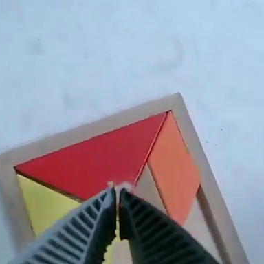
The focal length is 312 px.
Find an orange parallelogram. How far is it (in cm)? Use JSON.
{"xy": [175, 171], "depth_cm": 17.9}
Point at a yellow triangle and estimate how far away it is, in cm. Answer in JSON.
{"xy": [44, 201], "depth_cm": 16.8}
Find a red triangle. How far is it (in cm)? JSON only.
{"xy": [95, 159], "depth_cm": 17.4}
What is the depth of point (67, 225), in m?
0.107
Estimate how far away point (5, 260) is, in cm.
17.1
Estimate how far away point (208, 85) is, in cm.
19.1
